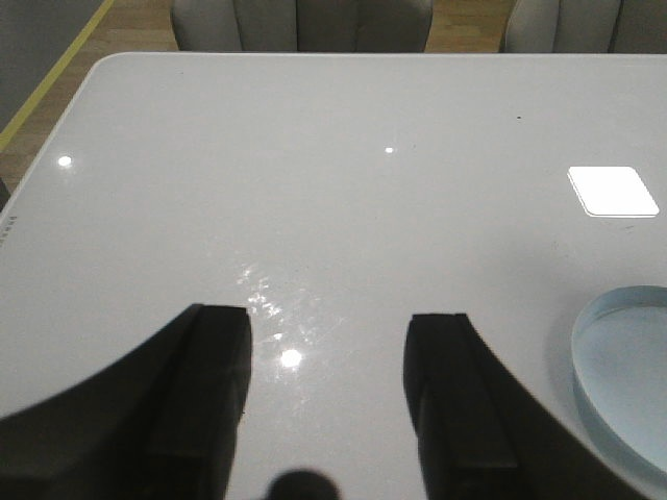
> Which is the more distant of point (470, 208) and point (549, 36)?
Point (549, 36) is further.
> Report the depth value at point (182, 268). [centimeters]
Point (182, 268) sits about 51.4 cm away.
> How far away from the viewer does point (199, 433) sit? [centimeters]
7.9 cm, roughly.
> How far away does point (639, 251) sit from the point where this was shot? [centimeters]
Maybe 53.5 cm.
